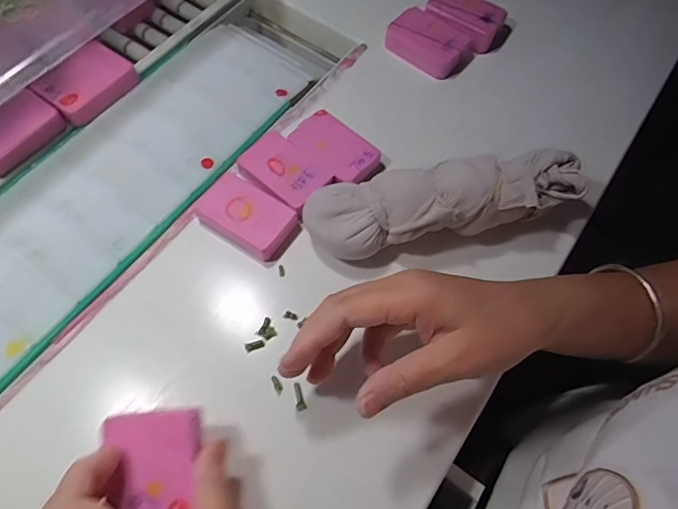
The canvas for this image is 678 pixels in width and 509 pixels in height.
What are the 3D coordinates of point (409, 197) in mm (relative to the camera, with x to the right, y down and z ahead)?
(50, -40, 351)

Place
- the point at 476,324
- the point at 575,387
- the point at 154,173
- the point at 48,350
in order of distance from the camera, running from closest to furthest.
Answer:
1. the point at 476,324
2. the point at 48,350
3. the point at 154,173
4. the point at 575,387

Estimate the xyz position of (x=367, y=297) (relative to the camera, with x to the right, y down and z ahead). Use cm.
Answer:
(1.6, 2.3, 27.4)

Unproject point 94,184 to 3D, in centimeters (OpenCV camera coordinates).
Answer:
(-18.9, -5.4, 38.8)

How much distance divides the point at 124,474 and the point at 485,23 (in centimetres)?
47.5

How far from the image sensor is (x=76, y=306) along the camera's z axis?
349 millimetres

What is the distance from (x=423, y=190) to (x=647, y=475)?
8.26 inches

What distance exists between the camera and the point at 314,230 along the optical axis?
1.169ft

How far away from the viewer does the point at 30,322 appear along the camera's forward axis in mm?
342

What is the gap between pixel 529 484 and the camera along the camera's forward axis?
0.350m

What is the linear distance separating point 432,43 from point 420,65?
0.022m

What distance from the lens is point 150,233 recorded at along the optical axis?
0.377 meters

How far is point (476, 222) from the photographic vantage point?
361mm

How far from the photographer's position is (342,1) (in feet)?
2.763

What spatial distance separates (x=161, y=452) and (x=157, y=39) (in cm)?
38.3

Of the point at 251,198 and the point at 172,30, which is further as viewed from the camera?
the point at 172,30

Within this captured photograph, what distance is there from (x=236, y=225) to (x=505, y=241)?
0.211m

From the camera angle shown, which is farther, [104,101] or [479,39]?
[479,39]

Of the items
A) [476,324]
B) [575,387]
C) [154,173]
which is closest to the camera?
[476,324]

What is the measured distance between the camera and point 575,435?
35.0 cm

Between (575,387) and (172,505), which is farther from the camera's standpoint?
(575,387)

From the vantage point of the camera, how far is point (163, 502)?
27.1cm

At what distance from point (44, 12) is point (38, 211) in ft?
0.459
